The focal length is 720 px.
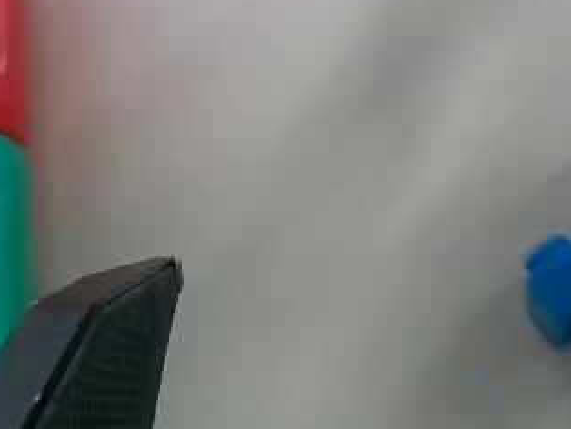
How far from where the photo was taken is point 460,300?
141 millimetres

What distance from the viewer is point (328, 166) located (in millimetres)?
168

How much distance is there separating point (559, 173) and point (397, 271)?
1.56 inches

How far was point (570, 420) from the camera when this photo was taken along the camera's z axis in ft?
0.401

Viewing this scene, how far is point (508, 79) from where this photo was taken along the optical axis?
0.526 ft

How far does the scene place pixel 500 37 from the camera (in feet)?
0.545

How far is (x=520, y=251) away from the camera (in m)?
0.141

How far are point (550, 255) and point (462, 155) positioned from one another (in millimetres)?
32

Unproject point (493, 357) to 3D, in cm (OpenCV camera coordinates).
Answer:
(4.0, 2.7, 13.3)

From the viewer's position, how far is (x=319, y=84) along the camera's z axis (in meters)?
0.179

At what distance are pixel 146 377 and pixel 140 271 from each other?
0.52 inches

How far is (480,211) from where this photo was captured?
0.485 ft

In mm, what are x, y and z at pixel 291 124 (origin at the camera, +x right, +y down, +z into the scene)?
(2, -22, 176)

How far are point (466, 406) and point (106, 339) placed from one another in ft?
0.262

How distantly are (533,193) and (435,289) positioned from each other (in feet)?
0.095

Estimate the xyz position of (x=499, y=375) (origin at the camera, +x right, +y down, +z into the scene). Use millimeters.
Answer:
(40, 31, 132)

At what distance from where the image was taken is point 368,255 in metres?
0.153

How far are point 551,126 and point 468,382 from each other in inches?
2.32
